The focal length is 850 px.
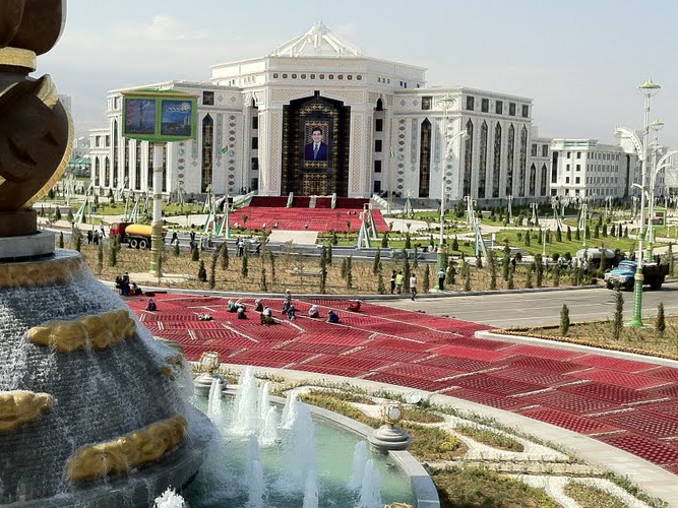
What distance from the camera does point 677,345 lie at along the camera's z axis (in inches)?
1041

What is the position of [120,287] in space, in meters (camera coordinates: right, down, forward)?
(-8.79, 1.33, 33.93)

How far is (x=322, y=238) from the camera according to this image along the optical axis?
198ft

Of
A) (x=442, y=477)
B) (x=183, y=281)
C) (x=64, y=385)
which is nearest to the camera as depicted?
(x=64, y=385)

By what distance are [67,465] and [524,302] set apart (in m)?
29.0

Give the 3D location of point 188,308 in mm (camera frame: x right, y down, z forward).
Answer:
(-5666, 2044, 31858)

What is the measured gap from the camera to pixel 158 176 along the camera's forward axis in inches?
1789

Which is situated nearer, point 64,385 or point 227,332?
point 64,385

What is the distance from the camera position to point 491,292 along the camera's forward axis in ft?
131

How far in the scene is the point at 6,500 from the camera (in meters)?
10.7

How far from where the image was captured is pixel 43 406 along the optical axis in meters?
11.2

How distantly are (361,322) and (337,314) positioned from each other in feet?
2.99

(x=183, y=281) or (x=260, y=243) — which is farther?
(x=260, y=243)

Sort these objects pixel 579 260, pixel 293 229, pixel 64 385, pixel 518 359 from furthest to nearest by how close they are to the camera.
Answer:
pixel 293 229 → pixel 579 260 → pixel 518 359 → pixel 64 385

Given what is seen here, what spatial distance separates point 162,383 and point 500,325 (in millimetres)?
19743

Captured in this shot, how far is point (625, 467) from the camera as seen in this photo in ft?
52.2

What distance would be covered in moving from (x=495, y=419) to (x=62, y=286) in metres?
10.3

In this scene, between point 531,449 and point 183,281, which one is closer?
point 531,449

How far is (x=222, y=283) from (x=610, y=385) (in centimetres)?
2058

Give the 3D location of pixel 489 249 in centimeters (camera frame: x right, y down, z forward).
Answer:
(975, -31, 5516)

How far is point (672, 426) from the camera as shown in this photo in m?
18.8

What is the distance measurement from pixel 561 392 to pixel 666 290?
83.5ft

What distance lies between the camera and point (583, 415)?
64.1ft
